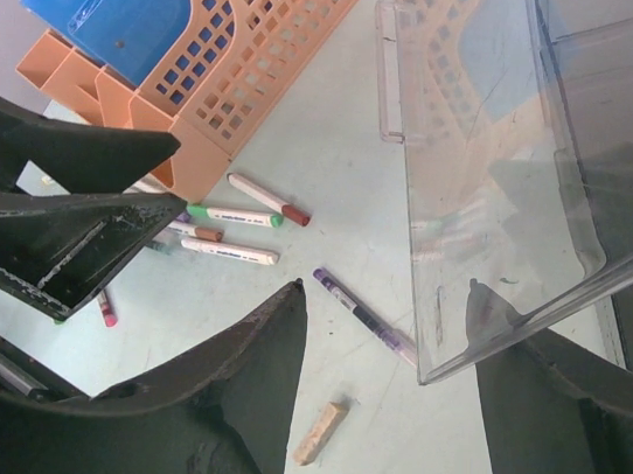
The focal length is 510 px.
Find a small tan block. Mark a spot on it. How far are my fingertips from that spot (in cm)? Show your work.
Where the fingertips would meet: at (387, 292), depth ≈ 14.9 cm
Small tan block: at (332, 416), depth ≈ 40.6 cm
Forward = object depth − fingertip depth = 40.6 − 14.9 = 25.7 cm
Right of the fingertips ≈ -4.8 cm
Down from the fingertips ≈ 12.9 cm
Straight-line distance = √(forward² + right² + down²) = √(25.7² + (-4.8)² + 12.9²) = 29.2 cm
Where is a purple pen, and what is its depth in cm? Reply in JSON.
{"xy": [397, 342], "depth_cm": 42.4}
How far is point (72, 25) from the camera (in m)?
0.48
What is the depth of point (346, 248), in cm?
48.0
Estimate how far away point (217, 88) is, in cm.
51.4
